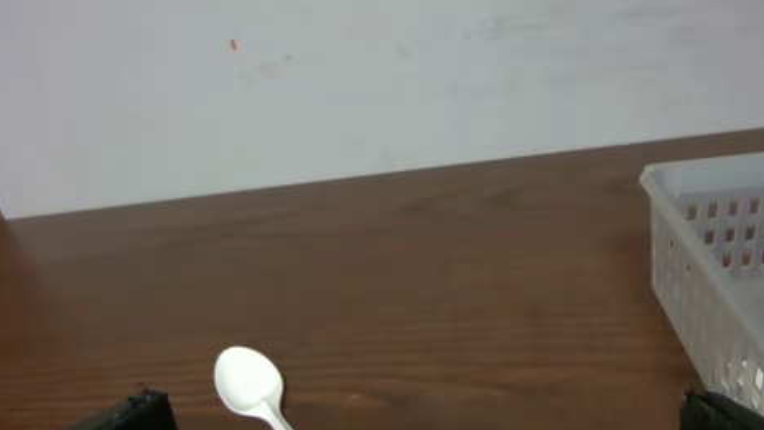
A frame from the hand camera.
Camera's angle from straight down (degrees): 63°
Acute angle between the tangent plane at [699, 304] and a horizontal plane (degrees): 82°
